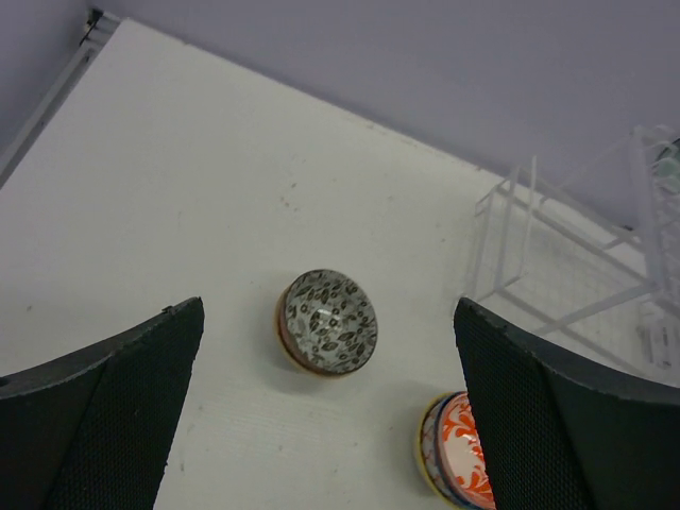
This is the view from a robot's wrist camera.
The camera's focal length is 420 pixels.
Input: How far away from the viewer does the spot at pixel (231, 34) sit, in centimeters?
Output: 64.5cm
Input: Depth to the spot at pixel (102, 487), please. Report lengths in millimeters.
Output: 92mm
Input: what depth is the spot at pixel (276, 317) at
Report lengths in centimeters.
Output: 43.9cm
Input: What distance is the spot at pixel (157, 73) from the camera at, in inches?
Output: 23.8in
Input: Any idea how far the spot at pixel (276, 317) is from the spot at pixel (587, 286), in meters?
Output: 0.616m
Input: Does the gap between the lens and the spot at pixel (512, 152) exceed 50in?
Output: No
